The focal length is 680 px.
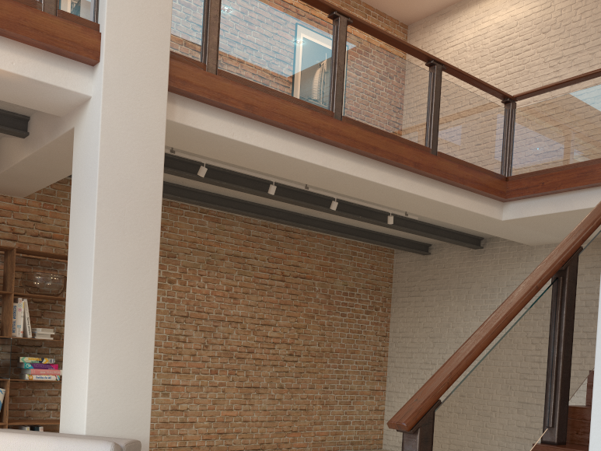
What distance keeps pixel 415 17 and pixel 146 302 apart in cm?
773

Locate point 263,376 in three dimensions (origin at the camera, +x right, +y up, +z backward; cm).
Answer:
(-49, -193, -862)

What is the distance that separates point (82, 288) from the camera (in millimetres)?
4375

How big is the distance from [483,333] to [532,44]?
7.18 m

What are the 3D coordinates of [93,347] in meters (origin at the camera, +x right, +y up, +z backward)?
(-1.30, -0.75, -4.21)

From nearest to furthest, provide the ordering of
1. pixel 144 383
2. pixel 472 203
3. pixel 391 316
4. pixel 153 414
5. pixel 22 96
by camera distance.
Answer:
pixel 144 383 < pixel 22 96 < pixel 472 203 < pixel 153 414 < pixel 391 316

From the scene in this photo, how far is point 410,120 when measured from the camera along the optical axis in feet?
21.3

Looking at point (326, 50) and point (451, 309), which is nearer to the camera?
point (326, 50)

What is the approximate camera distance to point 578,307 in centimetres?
342

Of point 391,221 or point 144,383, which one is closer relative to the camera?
point 144,383

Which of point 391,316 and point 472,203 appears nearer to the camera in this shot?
point 472,203

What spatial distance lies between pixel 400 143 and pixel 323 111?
87cm

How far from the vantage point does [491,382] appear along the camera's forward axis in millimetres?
2921

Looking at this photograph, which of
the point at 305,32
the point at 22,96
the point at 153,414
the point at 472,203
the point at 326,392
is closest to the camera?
the point at 22,96

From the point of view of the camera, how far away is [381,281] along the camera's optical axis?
400 inches

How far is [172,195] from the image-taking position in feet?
24.1

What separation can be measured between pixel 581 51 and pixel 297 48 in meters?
4.48

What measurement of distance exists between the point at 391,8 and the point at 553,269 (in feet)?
26.6

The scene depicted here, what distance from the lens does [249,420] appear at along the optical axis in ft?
27.6

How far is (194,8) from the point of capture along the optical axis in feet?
17.0

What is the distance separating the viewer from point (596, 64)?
8.44 meters

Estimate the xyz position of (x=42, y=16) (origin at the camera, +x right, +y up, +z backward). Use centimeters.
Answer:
(-152, 119, -439)

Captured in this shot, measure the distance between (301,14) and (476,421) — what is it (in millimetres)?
3912
